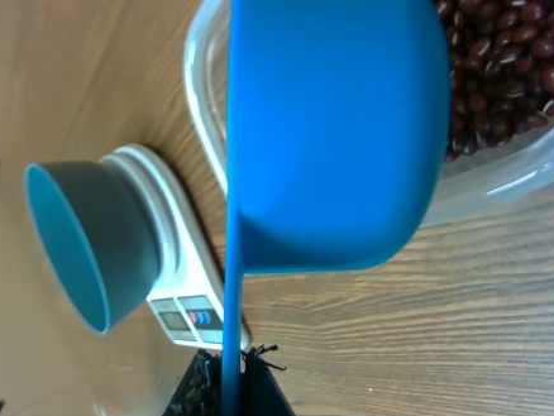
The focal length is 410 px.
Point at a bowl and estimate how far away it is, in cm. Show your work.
Position in the image: (87, 213)
Edge pixels: (59, 161), (133, 308)
Size in pixels = √((133 - 59)² + (308 - 161)²) = 165 px
Actual size ≈ 13.8 cm
Depth = focal length × actual size / size in pixels = 410 × 13.8 / 165 = 34.3 cm
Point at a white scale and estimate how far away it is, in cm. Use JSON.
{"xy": [186, 292], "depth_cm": 39.6}
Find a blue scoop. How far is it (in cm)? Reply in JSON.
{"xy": [338, 89], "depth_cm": 8.9}
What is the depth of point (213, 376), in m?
0.077
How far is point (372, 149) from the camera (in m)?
0.090
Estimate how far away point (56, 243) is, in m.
0.441
